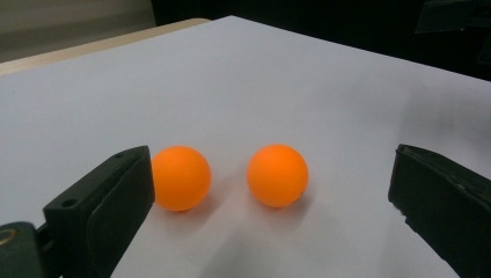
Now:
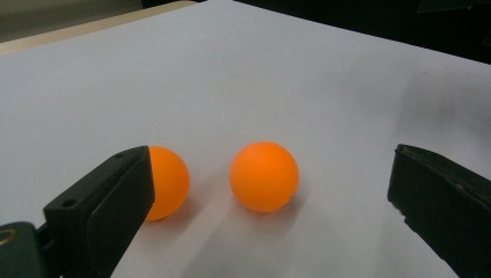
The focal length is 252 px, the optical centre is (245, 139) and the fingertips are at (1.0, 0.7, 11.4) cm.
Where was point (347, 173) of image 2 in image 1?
[352, 175]
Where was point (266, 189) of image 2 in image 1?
[280, 184]
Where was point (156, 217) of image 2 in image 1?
[180, 209]
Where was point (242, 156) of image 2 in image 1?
[258, 157]
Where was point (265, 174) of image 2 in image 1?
[279, 171]
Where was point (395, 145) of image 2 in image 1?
[396, 146]
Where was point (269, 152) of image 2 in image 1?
[281, 153]
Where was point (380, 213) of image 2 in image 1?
[383, 212]
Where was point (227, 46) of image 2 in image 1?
[239, 61]
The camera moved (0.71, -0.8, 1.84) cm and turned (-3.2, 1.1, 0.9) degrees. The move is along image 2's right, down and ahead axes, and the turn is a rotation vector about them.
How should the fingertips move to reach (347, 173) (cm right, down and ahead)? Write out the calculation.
Match in image 1: (352, 175)
Lens distortion: small
With the camera's turn undone = (352, 175) rotated by (3.2, -1.1, -0.9) degrees = (346, 159)
Disparity in y = 159 − 173 = -14 px
Pixels from centre = 159 − 139 = 20 px
Depth = (focal length × move down − pixels from centre × move ahead) ÷ disparity = (252 × (-0.8) − 20 × 1.84) ÷ (-14) = (-201.6 − 36.8) ÷ (-14) = -238.4 ÷ (-14) = 17.0 cm
Right of the camera = (x − centre x) × depth ÷ focal length = (347 − 245) × 17.0 ÷ 252 = 6.9 cm
Down from the camera = (y − centre y) × depth ÷ focal length = (173 − 139) × 17.0 ÷ 252 = 2.3 cm
From the fingertips = (right, down, depth) − fingertips = (6.9, 2.3, 17.0) − (1.0, 0.7, 11.4) = (5.9, 1.6, 5.6) cm
Between the fingers? no
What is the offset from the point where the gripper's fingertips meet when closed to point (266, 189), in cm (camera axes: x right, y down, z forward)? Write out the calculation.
Match in image 1: (280, 184)
Lens distortion: small
With the camera's turn undone = (280, 184) rotated by (3.2, -1.1, -0.9) degrees = (275, 169)
Disparity in y = 169 − 189 = -20 px
Pixels from centre = 169 − 139 = 30 px
Depth = (focal length × move down − pixels from centre × move ahead) ÷ disparity = (252 × (-0.8) − 30 × 1.84) ÷ (-20) = (-201.6 − 55.2) ÷ (-20) = -256.8 ÷ (-20) = 12.8 cm
Right of the camera = (x − centre x) × depth ÷ focal length = (266 − 245) × 12.8 ÷ 252 = 1.1 cm
Down from the camera = (y − centre y) × depth ÷ focal length = (189 − 139) × 12.8 ÷ 252 = 2.5 cm
From the fingertips = (right, down, depth) − fingertips = (1.1, 2.5, 12.8) − (1.0, 0.7, 11.4) = (0.1, 1.8, 1.4) cm
Between the fingers? no
